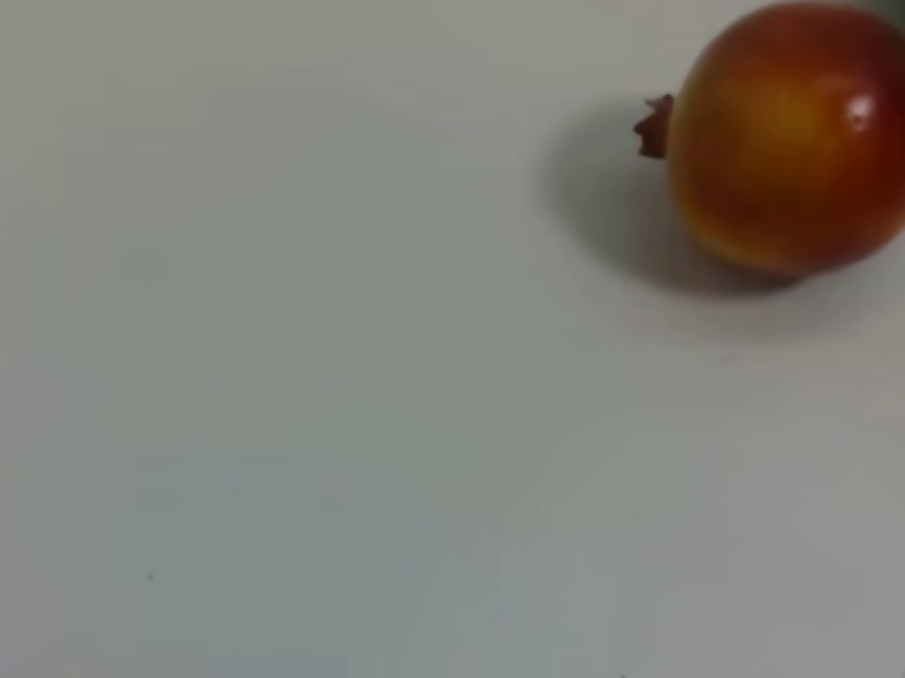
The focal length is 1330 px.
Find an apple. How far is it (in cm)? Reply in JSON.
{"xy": [802, 141], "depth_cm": 38.9}
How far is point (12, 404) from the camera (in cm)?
43.0
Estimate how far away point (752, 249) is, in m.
0.411
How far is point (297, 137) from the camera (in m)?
0.479
